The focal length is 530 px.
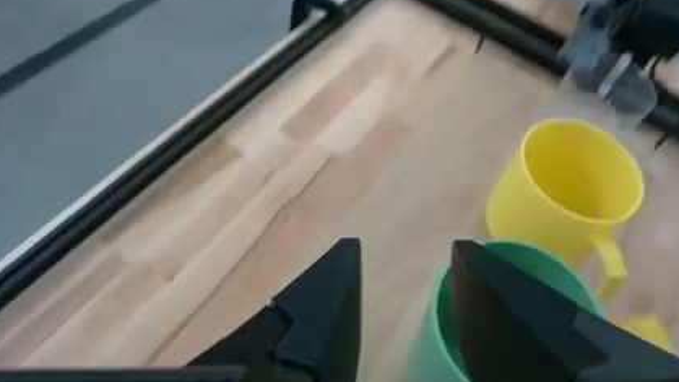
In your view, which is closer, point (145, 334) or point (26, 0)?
point (145, 334)

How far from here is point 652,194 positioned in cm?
64.8

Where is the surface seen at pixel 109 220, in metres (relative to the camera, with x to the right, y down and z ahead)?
(-0.238, 0.030, 0.555)

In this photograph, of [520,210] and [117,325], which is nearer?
[520,210]

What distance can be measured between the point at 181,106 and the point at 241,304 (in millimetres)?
1408

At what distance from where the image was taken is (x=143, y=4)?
2.060 m

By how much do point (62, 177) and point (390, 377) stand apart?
5.026 ft

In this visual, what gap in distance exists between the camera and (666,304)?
22.24 inches

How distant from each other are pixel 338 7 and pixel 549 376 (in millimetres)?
731

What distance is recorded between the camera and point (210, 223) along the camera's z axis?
1.852ft

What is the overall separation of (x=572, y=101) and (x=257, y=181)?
34.5 centimetres

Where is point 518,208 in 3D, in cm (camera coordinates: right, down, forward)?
(12.2, 1.2, 35.4)

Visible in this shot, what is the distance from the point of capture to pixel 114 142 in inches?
66.62

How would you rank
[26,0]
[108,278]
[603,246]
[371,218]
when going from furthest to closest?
1. [26,0]
2. [108,278]
3. [371,218]
4. [603,246]

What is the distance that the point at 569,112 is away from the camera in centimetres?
50.3

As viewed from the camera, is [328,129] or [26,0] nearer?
[328,129]

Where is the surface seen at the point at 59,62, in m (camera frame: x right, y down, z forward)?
(-0.979, -0.450, 1.851)

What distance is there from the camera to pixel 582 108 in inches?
19.98

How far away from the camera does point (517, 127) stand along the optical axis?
19.13 inches

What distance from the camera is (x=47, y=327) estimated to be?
1.614 feet

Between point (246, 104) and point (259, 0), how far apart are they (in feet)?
5.393

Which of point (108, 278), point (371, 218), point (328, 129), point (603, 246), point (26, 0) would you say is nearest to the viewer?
point (603, 246)

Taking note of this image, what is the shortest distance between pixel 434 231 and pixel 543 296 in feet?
1.126
